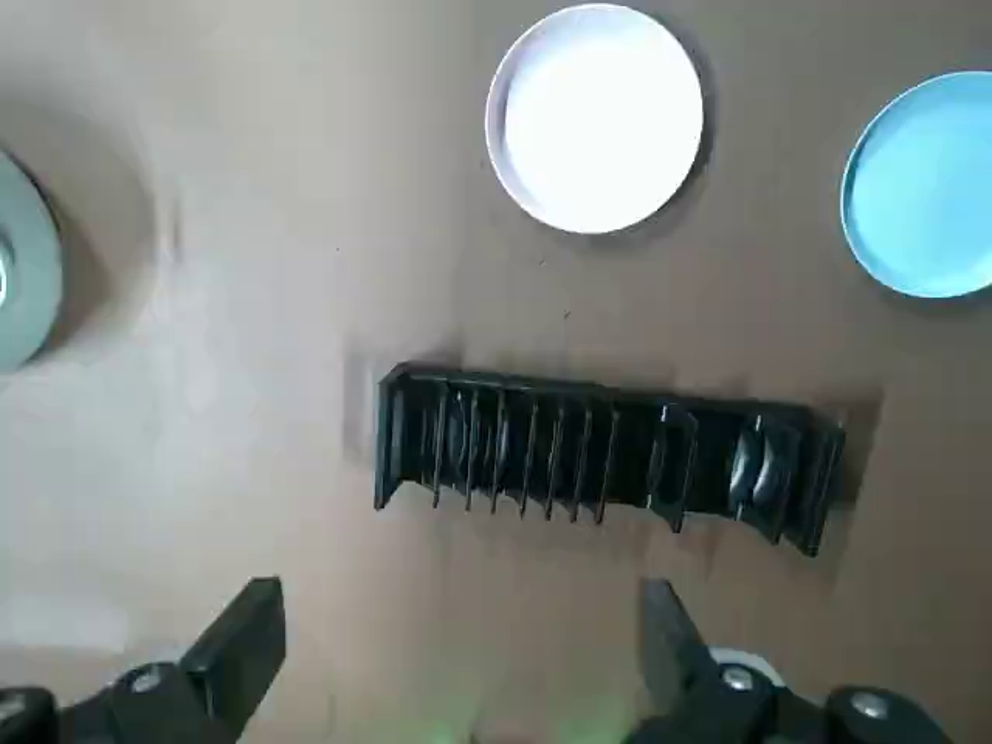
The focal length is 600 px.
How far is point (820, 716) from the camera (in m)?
0.094
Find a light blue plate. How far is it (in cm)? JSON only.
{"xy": [930, 186], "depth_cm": 52.5}
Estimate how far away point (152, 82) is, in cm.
54.4
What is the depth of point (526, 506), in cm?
61.3
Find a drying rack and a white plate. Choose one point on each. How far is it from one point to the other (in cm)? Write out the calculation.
Drying rack: pixel (605, 458), depth ≈ 55.8 cm
White plate: pixel (594, 118), depth ≈ 52.8 cm
Offset across the image ≈ 30.4 cm
Depth offset = 55.8 - 52.8 = 3.0 cm
Distance = √(offset across the image² + depth offset²) = √(30.4² + 3.0²) = 30.5 cm
